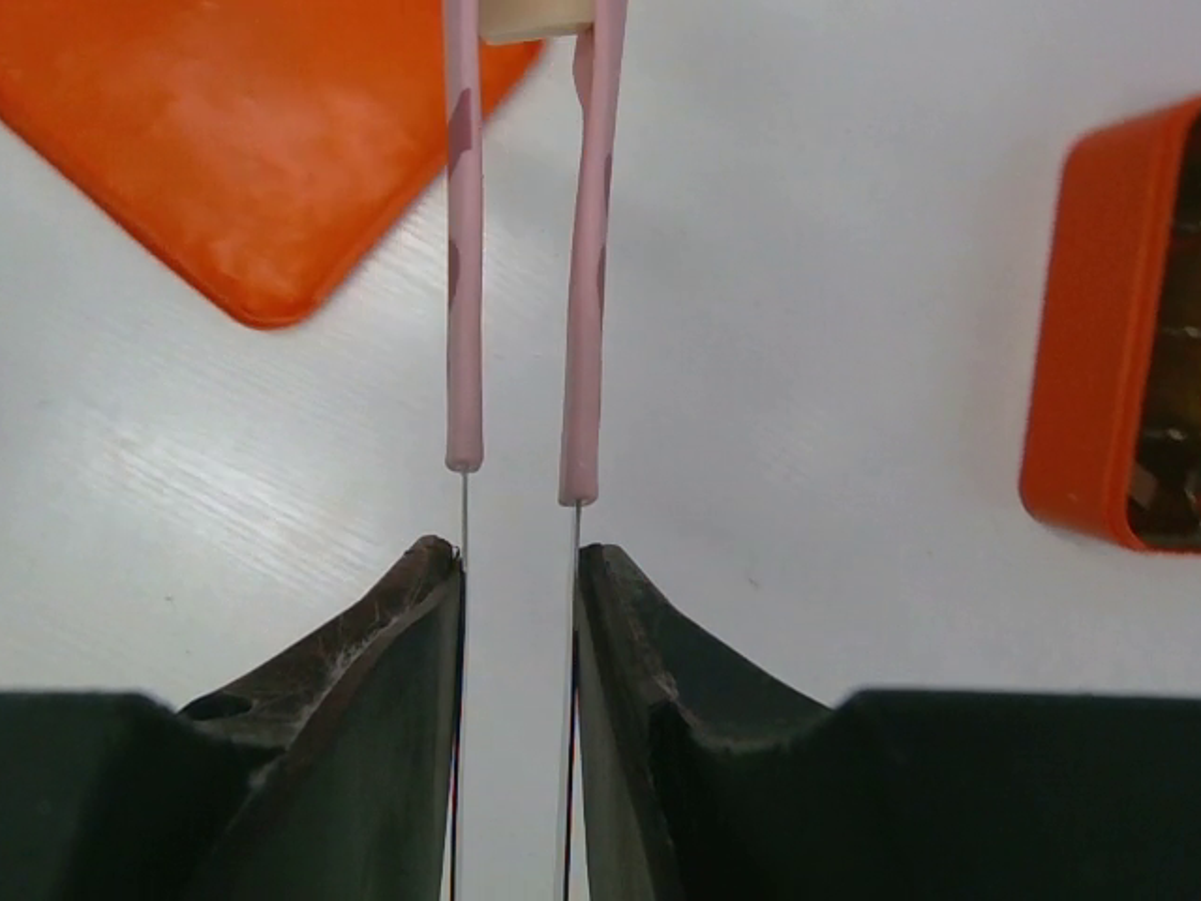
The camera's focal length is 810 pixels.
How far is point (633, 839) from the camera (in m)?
0.069
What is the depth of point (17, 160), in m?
0.324
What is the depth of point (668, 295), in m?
0.354
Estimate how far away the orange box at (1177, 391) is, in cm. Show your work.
Physical size ≈ 17.7 cm
Edge pixels: (1177, 106), (1177, 549)
Size in pixels = 549 - 106 = 443 px
Distance from the camera = focal length · physical size / size in pixels = 810 · 17.7 / 443 = 32.4 cm
